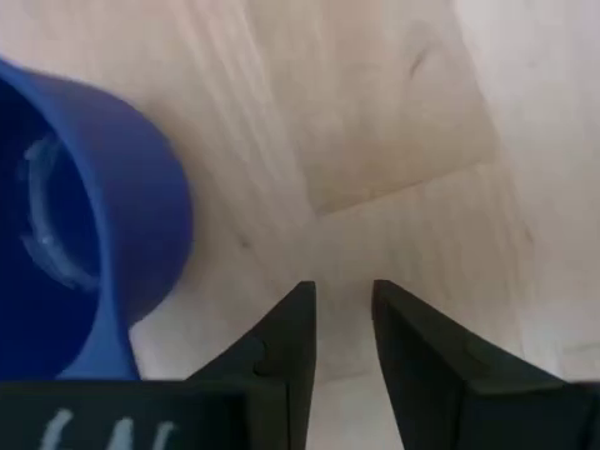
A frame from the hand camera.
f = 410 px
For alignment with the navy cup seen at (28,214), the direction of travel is left.
